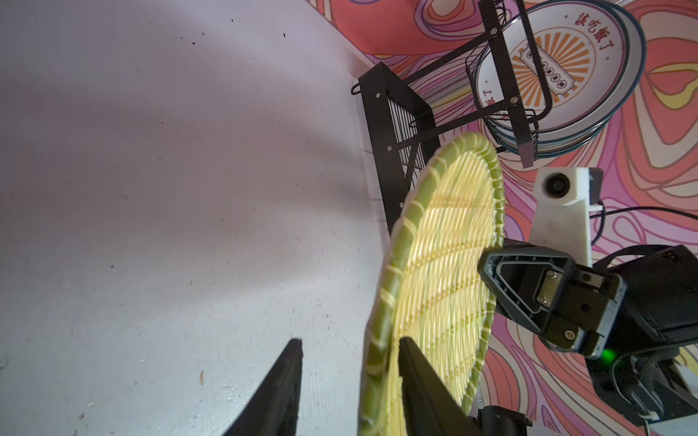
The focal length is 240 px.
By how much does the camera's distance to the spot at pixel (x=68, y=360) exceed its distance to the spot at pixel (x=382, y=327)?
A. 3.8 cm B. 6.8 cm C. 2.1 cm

B.

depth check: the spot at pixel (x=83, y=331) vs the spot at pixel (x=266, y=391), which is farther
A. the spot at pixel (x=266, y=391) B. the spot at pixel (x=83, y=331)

B.

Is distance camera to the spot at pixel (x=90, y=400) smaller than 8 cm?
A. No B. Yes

A.

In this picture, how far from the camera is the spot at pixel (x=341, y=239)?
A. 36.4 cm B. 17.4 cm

A.

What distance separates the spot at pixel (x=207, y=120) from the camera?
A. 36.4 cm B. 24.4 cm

B.

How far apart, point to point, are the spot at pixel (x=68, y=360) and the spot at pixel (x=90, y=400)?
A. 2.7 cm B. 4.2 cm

A.

